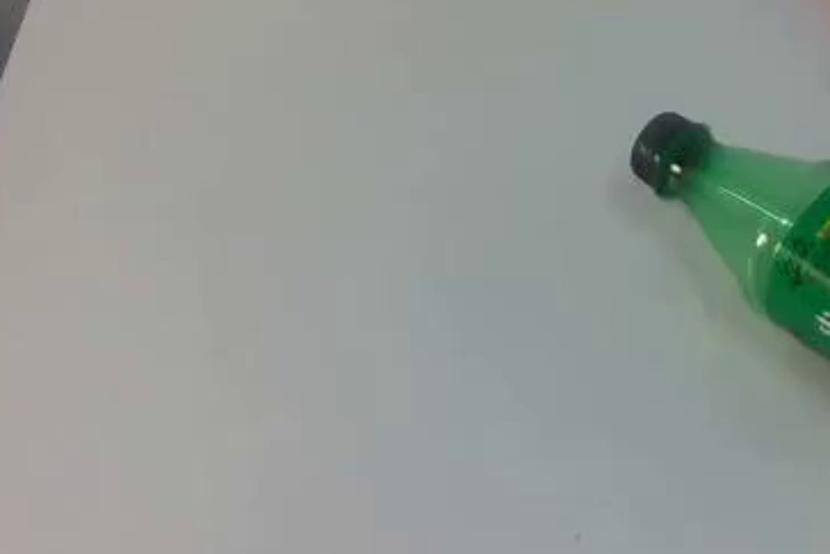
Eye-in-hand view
Set the gripper width for the black cap at pixel column 671, row 144: how wide is it?
A. 0.114m B. 0.057m C. 0.029m
C
